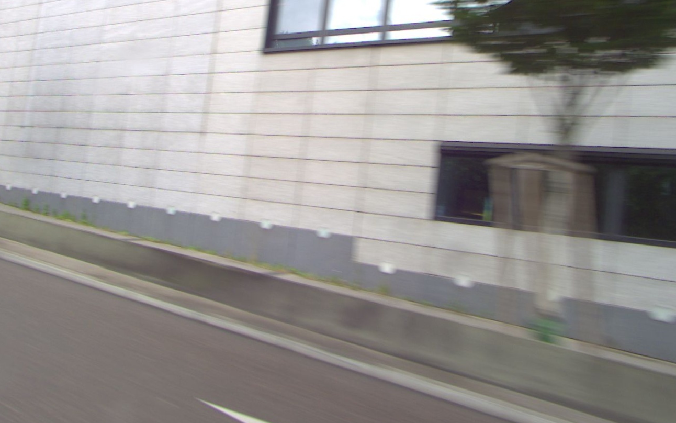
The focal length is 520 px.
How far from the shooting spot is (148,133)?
539 inches

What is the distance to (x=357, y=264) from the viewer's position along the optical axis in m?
10.8

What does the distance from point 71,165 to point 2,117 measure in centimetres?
441

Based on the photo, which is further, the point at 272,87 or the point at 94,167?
the point at 94,167

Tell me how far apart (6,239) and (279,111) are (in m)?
6.18

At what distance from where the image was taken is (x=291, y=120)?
11.7 meters

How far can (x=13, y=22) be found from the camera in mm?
17026

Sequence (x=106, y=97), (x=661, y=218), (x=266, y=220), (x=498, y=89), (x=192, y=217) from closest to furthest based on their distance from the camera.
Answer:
1. (x=498, y=89)
2. (x=266, y=220)
3. (x=192, y=217)
4. (x=106, y=97)
5. (x=661, y=218)

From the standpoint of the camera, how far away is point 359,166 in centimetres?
1090

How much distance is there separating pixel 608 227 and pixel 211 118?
29.2 feet

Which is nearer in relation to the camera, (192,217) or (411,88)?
(411,88)

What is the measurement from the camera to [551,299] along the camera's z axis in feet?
18.1

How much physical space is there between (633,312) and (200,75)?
10491mm

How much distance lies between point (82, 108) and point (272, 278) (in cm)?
905

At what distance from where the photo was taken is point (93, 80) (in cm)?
1489

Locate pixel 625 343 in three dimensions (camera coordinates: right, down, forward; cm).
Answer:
(451, 199, 871)

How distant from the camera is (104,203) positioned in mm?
14291

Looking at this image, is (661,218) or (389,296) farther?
(661,218)

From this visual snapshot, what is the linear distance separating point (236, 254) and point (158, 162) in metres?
3.57

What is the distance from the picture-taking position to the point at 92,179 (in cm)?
1459

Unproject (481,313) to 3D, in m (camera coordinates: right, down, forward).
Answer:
(2.55, 1.75, 9.64)

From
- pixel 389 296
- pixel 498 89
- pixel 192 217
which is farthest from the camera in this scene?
pixel 192 217

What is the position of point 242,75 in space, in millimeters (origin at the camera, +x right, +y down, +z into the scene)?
(-2349, -3221, 12396)
